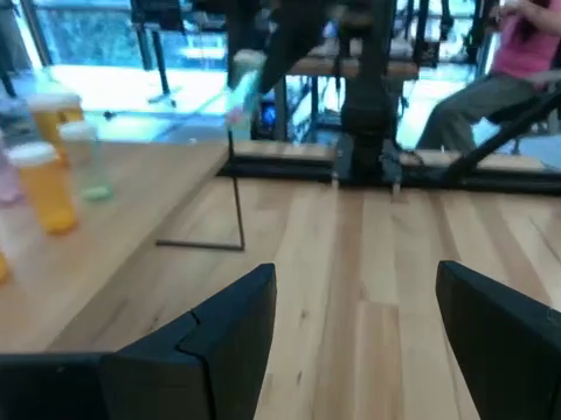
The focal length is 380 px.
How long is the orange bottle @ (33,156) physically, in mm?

About 66 mm.

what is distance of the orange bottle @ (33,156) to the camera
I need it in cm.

About 24.4 cm.

